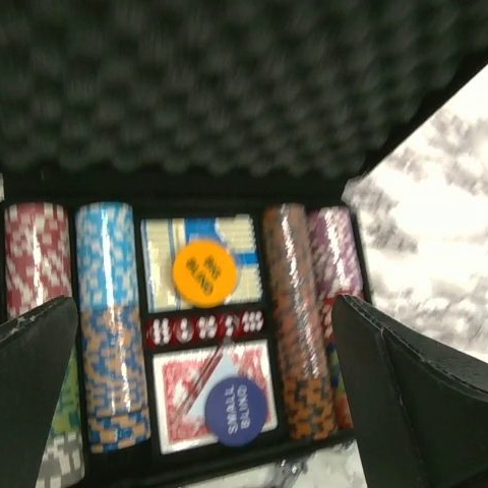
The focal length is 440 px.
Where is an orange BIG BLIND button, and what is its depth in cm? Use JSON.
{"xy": [203, 264], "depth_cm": 32.3}
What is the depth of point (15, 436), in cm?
10.3
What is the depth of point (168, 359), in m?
0.312
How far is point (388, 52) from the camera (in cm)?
26.3
